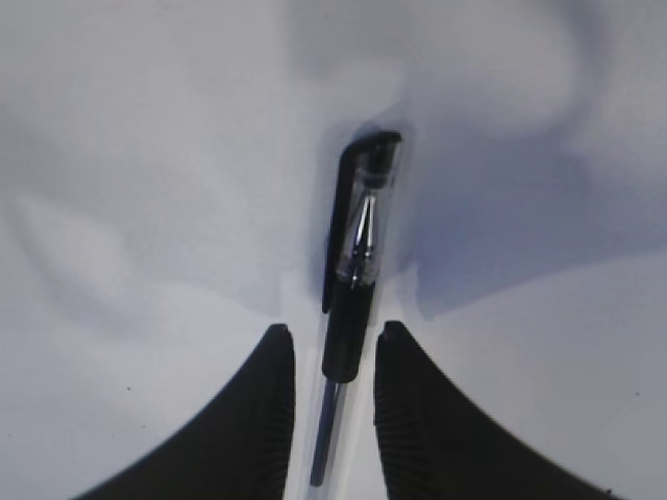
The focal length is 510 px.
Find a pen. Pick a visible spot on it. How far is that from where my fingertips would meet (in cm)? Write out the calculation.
Where the fingertips would meet: pixel (330, 337), depth ≈ 12.1 cm
Pen: pixel (369, 160), depth ≈ 11.1 cm
Ahead = object depth - fingertip depth = 11.1 - 12.1 = -1.0 cm
Right of the fingertips ≈ 0.9 cm
Down from the fingertips ≈ -4.0 cm
Total distance = sqrt(ahead^2 + right^2 + down^2) = sqrt((-1.0)^2 + 0.9^2 + (-4.0)^2) = 4.2 cm
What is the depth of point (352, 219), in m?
0.118
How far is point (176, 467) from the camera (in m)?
0.066
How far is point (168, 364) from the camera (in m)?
0.160
